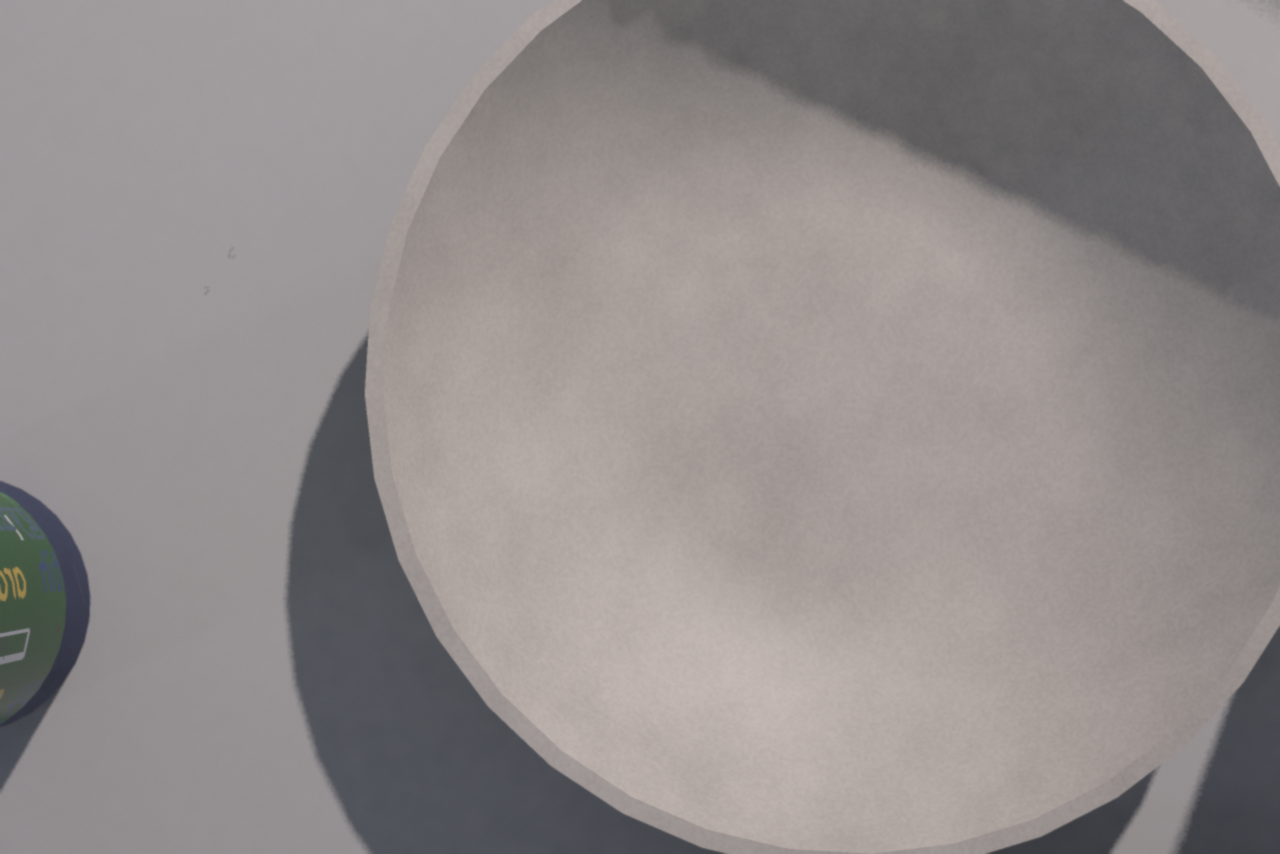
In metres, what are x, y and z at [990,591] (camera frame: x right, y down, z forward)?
(0.063, 0.030, 0.337)

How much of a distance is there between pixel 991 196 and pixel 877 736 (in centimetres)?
9.9

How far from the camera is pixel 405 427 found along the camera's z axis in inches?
12.26

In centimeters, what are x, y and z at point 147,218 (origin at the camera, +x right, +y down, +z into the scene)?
(-9.1, -3.8, 34.6)

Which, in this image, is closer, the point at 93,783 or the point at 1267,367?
the point at 1267,367

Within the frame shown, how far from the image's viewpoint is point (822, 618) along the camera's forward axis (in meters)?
0.34

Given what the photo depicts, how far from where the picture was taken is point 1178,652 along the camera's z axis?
0.32m

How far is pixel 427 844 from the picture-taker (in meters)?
0.34

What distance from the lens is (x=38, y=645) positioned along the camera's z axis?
315 mm

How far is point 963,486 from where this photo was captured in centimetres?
34.0

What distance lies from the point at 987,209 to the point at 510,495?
3.98 inches

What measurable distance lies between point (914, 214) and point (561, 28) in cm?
7.5

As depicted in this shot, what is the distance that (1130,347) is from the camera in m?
0.34

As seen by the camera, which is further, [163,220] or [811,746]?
[163,220]

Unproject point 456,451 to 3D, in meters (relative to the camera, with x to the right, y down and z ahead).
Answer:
(-0.031, 0.004, 0.322)

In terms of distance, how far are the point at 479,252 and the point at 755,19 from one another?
63 mm

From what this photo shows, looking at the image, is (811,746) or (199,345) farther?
(199,345)

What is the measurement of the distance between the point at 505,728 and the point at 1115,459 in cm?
12.0

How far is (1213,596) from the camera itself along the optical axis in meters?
0.32

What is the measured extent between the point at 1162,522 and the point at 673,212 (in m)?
0.10

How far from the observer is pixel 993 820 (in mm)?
306
